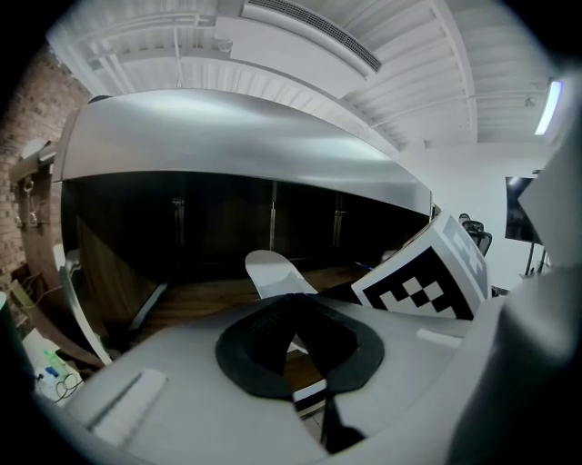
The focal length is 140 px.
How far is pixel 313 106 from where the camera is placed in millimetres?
1928

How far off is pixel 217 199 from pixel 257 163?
0.45 metres

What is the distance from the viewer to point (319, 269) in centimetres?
51.1

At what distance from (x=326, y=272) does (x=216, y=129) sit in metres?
0.50

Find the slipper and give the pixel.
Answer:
(270, 272)

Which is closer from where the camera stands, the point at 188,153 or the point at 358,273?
the point at 188,153

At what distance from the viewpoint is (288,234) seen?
608 mm

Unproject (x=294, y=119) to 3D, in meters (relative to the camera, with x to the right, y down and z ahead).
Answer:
(0.001, -0.102, 0.107)

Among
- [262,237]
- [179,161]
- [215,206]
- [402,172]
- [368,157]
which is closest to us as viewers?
[179,161]

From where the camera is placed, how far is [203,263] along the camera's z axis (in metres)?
0.47

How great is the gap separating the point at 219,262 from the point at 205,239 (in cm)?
10.6

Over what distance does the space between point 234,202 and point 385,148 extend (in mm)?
3957

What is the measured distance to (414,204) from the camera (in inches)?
9.56

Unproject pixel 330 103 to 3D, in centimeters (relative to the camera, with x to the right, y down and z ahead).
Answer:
(59.5, -198.2, 166.8)

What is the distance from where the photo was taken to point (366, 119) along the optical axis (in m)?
1.94

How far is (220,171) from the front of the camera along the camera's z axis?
0.09 m

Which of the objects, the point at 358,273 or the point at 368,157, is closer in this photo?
the point at 368,157

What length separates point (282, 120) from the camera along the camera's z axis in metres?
0.10
